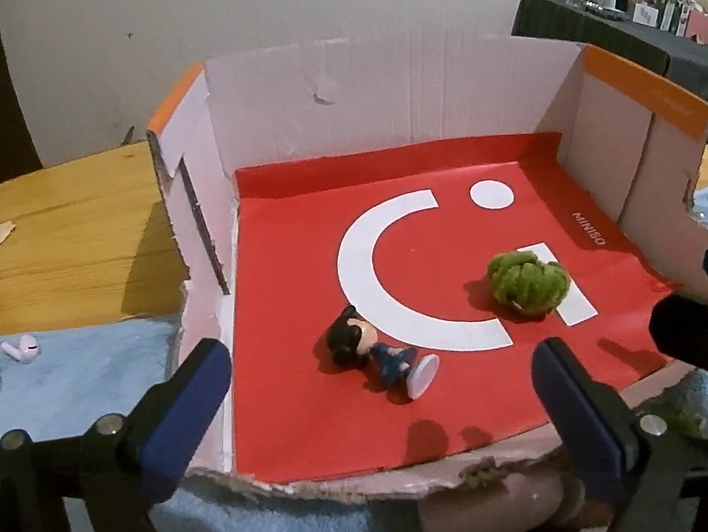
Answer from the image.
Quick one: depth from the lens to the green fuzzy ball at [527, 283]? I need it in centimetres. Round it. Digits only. 19
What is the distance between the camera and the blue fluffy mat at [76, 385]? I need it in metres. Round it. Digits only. 0.16
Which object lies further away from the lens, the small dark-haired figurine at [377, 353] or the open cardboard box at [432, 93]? open cardboard box
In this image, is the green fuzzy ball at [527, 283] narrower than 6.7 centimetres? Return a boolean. true
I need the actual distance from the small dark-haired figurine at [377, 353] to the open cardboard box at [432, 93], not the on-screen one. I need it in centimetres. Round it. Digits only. 18
